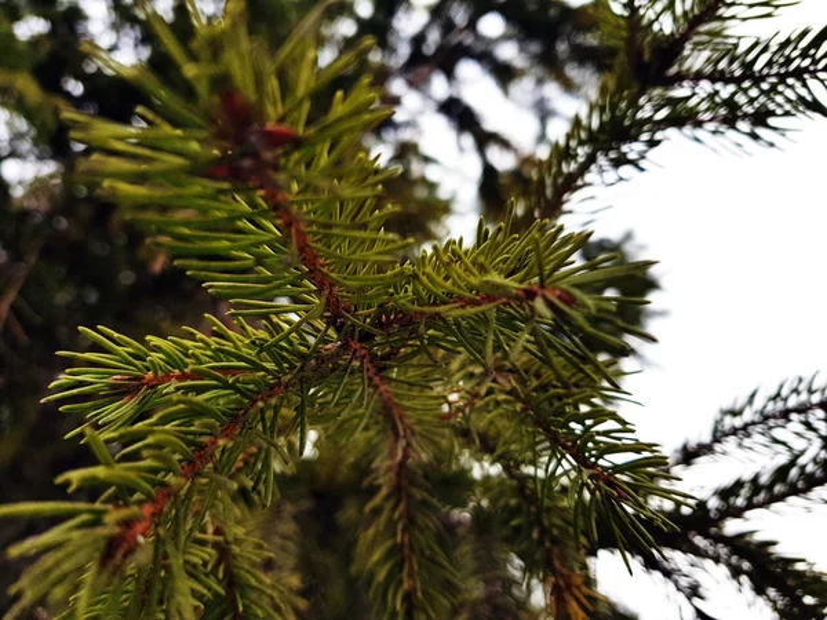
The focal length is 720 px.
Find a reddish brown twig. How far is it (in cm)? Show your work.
Pixel: (170, 491)
Opposite edges: (102, 565), (277, 382)
Apparent size = √((277 - 102)² + (565 - 382)²) = 253 px
True size ≈ 6.1 cm
Depth = focal length · true size / apparent size = 720 · 6.1 / 253 = 17.4 cm
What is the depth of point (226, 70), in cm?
14.4
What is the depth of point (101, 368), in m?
0.224
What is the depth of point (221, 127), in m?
0.156
